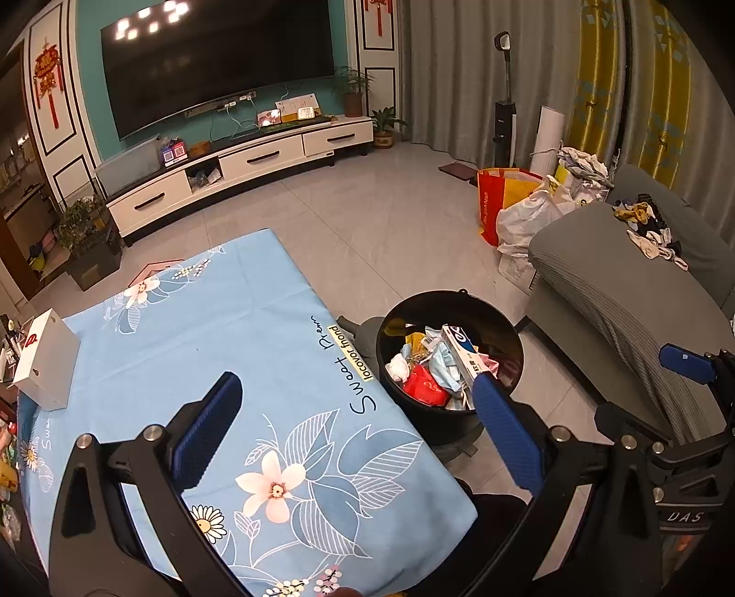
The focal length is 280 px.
Query: Which of the point at (286,431) or the tabletop seen at (207,321) is the shorter distance from the camera?
Result: the point at (286,431)
Query: Estimate depth: the point at (354,104).
Result: 1927mm
Query: Compare the point at (559,295) with the point at (194,228): which one is closer to the camera?
Result: the point at (559,295)
